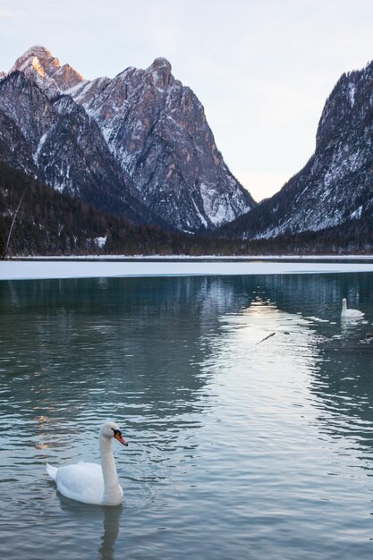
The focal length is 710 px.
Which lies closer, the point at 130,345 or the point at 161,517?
the point at 161,517

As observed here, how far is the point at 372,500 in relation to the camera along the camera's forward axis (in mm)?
14133

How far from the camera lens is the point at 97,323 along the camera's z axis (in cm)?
4384

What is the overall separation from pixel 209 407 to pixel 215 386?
3.00m

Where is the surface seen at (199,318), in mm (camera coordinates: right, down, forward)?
(889, 2519, 47000)

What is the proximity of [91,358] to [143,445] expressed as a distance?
13524 millimetres

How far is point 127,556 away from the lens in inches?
464

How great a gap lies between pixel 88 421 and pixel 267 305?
37674 millimetres

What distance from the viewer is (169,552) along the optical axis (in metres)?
11.8

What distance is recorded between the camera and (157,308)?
178 feet

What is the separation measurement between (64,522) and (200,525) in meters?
2.53

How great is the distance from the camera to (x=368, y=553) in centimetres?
1184

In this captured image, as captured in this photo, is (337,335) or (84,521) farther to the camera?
(337,335)

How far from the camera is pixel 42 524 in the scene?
42.6 ft

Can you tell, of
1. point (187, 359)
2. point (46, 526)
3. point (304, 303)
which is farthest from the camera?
point (304, 303)

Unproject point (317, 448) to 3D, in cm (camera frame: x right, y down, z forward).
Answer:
(323, 414, 1741)

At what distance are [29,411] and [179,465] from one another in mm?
6857

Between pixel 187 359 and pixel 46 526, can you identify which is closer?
pixel 46 526

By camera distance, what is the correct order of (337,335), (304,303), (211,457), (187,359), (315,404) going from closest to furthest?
(211,457), (315,404), (187,359), (337,335), (304,303)

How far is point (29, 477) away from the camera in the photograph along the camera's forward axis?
15.4 meters

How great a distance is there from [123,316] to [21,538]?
36.0 meters

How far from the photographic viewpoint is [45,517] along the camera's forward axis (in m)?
13.3

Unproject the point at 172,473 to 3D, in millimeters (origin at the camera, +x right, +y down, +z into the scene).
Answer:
(-315, 4258, 15594)
